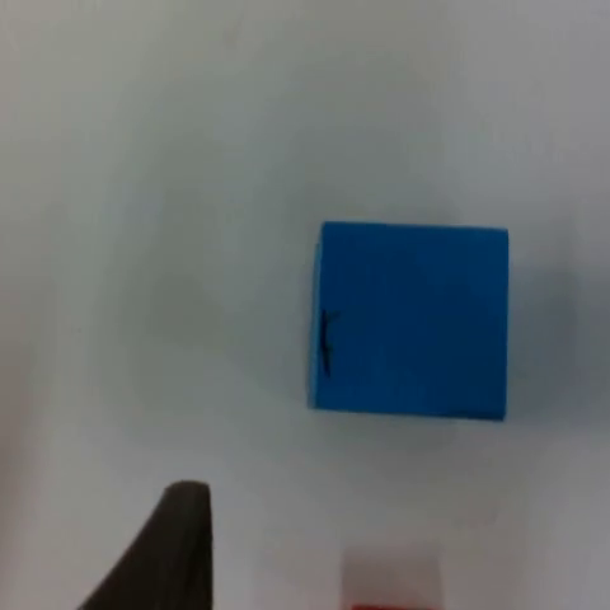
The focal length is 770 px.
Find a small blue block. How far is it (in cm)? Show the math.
Position in the image: (409, 314)
Edge pixels: (313, 316), (506, 324)
Size in the image = sqrt((506 - 313)^2 + (324 - 316)^2) = 193 px
True size: about 5.2 cm
Depth = focal length * true size / size in the image = 770 * 5.2 / 193 = 20.7 cm
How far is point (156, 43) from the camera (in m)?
0.28
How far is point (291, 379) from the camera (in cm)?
26.4
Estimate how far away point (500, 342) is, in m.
0.21
